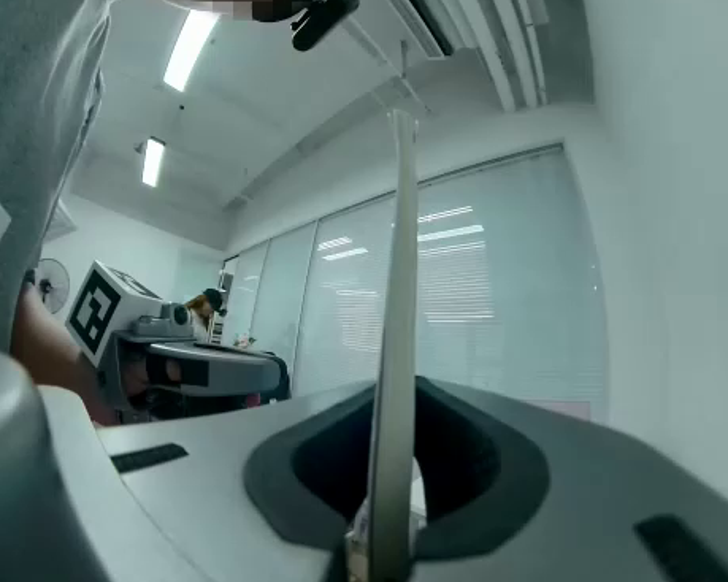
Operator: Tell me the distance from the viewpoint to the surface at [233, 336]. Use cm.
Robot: 310.6cm
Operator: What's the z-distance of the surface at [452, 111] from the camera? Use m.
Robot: 1.440m
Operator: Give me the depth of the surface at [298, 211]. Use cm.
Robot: 256.3cm
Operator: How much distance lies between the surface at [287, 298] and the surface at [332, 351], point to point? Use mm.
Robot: 837mm
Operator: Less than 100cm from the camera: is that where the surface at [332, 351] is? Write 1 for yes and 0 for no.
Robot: 0
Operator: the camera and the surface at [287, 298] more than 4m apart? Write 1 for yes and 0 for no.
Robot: 0
